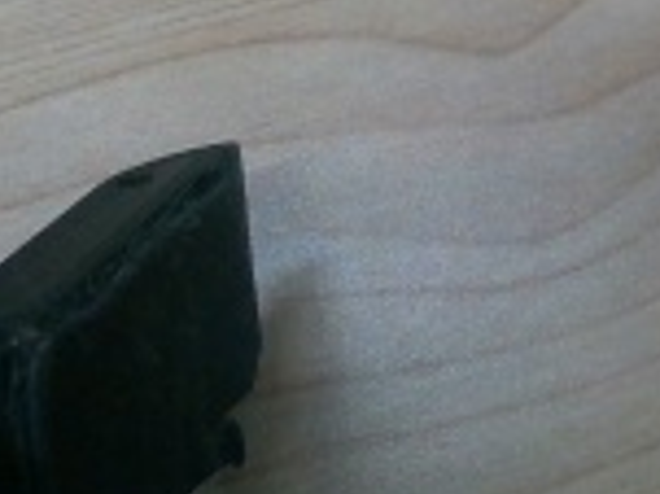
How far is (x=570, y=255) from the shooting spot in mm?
105

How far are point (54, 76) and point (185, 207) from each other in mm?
53

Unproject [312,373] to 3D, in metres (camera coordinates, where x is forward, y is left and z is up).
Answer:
(0.107, 0.001, -0.014)

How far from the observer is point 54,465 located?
0.221ft

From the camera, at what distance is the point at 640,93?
4.33 inches

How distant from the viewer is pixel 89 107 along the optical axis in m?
0.12

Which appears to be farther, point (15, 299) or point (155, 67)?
point (155, 67)

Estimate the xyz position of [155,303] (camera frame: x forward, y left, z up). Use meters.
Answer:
(0.078, 0.013, -0.004)

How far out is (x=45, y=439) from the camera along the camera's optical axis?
6.6cm

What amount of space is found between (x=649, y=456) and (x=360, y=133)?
50mm

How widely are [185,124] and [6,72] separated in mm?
25

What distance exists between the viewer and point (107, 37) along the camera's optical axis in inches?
5.06

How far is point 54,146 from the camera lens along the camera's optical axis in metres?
0.12

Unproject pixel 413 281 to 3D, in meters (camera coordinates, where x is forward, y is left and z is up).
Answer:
(0.108, -0.010, -0.004)

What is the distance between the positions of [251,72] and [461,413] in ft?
0.17

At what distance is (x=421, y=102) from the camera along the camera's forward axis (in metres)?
0.12

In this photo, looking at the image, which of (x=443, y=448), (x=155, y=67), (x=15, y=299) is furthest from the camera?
(x=155, y=67)

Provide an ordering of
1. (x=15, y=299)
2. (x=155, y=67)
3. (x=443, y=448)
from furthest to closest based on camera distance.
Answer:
1. (x=155, y=67)
2. (x=443, y=448)
3. (x=15, y=299)

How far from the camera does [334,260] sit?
11.1 cm

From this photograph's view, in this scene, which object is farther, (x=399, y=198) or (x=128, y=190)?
(x=399, y=198)

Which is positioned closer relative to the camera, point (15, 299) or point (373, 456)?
point (15, 299)
